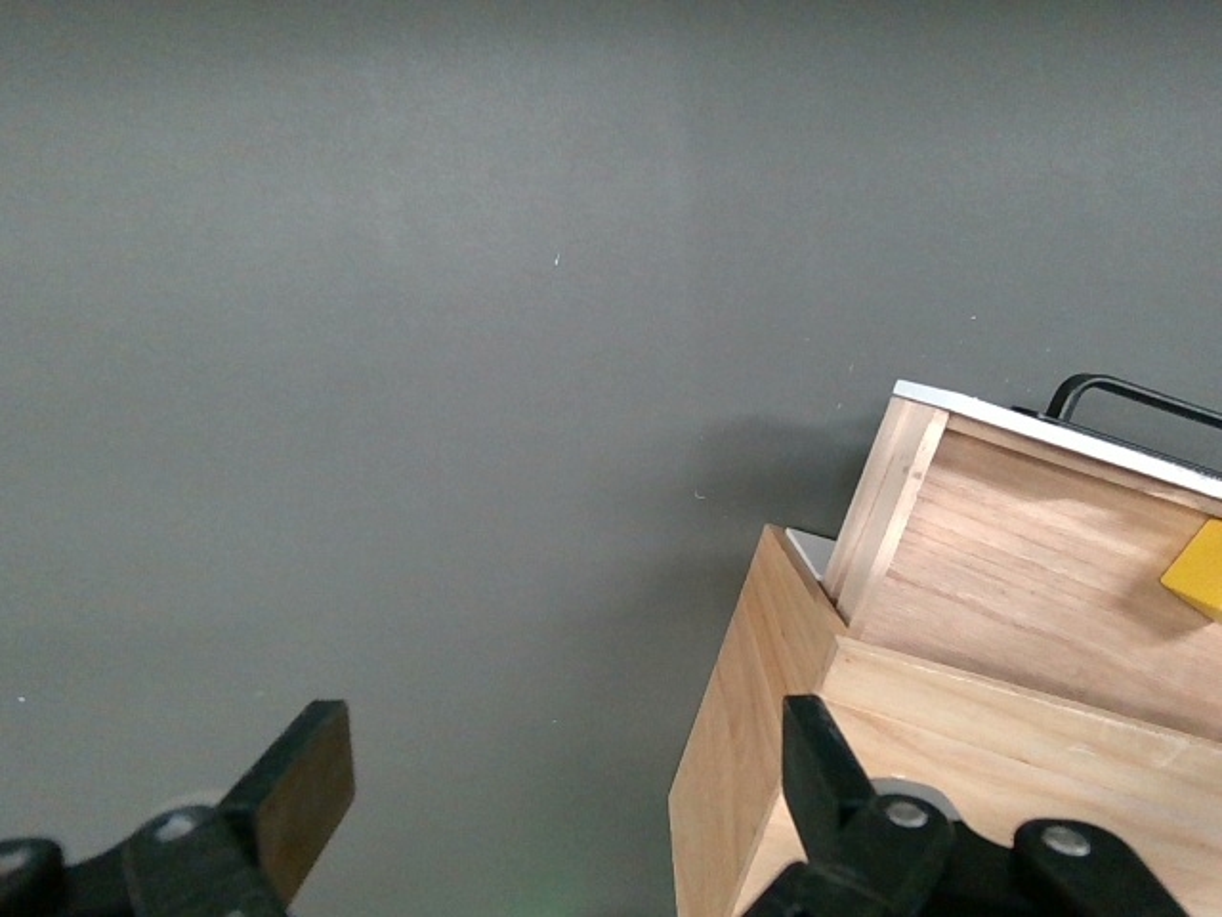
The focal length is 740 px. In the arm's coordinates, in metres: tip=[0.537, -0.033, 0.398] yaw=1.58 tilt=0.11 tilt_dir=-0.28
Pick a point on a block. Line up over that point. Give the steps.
Block: at (1194, 577)
Going straight down, the gripper lands at: (620, 446)
Gap right in the image ≈ 0.340 m
Gap up in the image ≈ -0.060 m
Image right, in the arm's axes = (cos(yaw), sin(yaw)) = (cos(1.58), sin(1.58)) = (-0.009, 1.000)
Image up, in the arm's axes = (-sin(yaw), cos(yaw)) = (-1.000, -0.009)
Move = gap right * image right + gap up * image up = 0.340 * (-0.009, 1.000) + (-0.060) * (-1.000, -0.009) = (0.057, 0.341) m
Target = tip + move = (0.537, -0.033) + (0.057, 0.341) = (0.594, 0.308) m
Length of the move = sqrt(0.057^2 + 0.341^2) = 0.346 m
Lined up before moving (within 0.02 m)? 0.346 >= 0.02, so no
